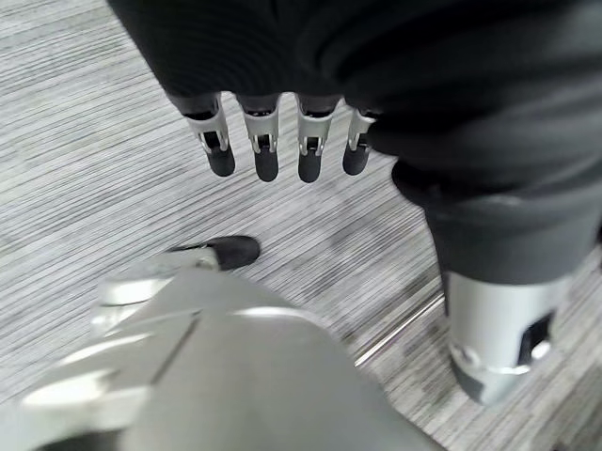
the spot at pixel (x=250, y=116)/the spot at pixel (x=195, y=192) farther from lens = the spot at pixel (x=195, y=192)
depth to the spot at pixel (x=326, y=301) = 26.1 in
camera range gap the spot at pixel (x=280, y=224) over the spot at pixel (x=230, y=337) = 21.2 in
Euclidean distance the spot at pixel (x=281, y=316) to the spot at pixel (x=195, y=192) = 21.0 in
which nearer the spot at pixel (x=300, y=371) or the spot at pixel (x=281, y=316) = the spot at pixel (x=300, y=371)
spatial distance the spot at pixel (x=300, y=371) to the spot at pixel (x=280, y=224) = 22.2 in
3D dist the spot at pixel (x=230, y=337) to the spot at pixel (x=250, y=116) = 4.1 in
